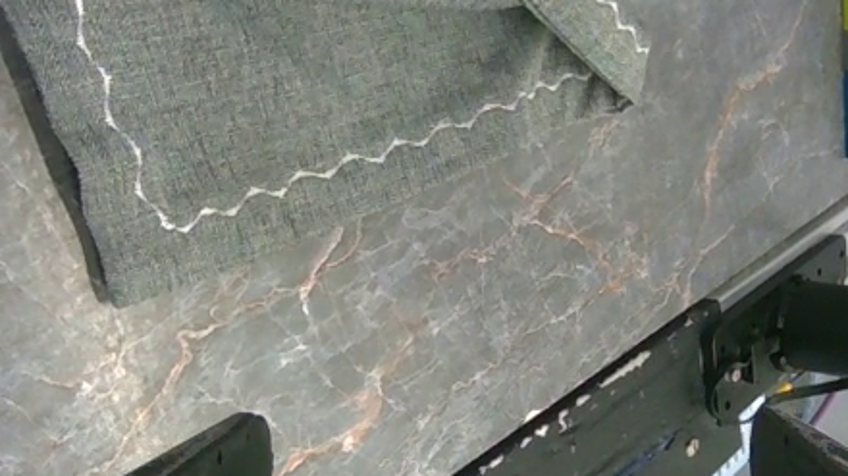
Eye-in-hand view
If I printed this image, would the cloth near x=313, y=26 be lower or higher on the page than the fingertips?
higher

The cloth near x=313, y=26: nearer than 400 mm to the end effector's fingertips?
yes

